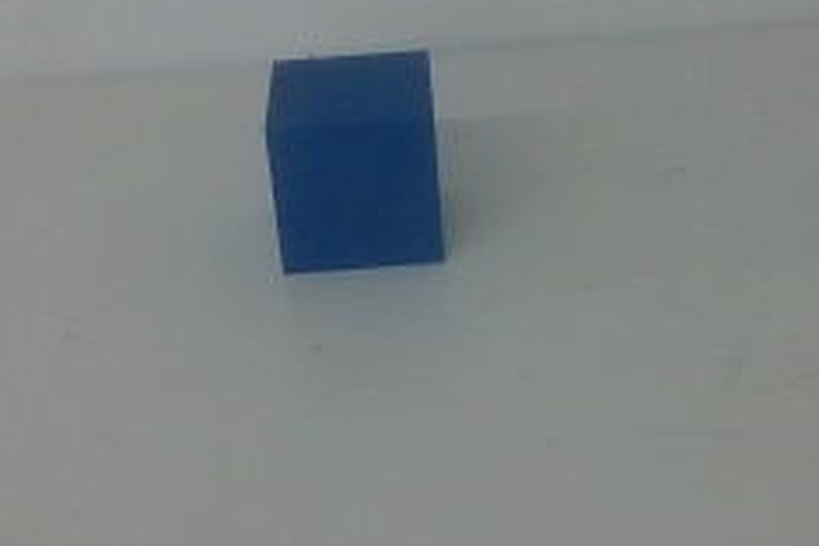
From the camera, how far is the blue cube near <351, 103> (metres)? ~0.478 metres
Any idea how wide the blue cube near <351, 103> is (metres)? ~0.049 metres
